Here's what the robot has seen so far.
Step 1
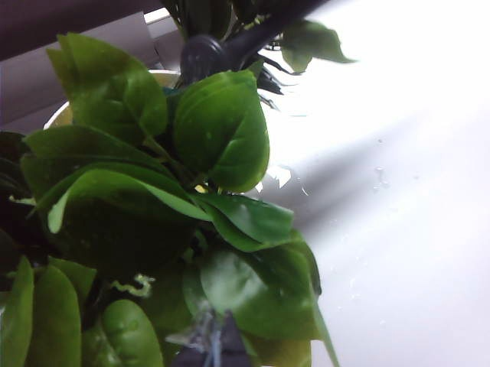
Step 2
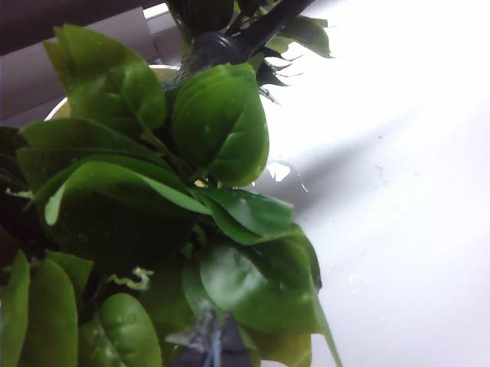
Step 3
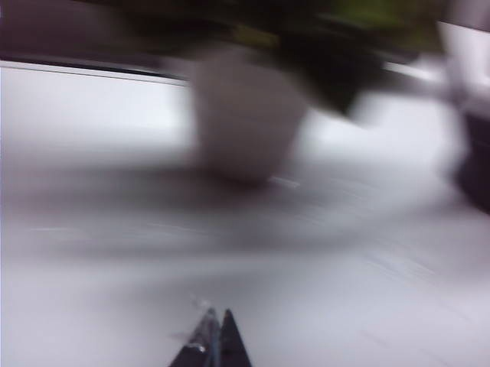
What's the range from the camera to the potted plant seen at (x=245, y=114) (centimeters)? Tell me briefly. 27.7 cm or so.
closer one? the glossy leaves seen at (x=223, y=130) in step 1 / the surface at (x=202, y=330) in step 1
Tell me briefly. Should be the surface at (x=202, y=330) in step 1.
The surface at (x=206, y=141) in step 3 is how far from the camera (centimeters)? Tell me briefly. About 31.2 cm.
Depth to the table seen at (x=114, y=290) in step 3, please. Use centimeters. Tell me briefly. It's roughly 22.5 cm from the lens.
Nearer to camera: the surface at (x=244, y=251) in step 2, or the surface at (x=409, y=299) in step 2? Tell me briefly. Pretty sure it's the surface at (x=244, y=251) in step 2.
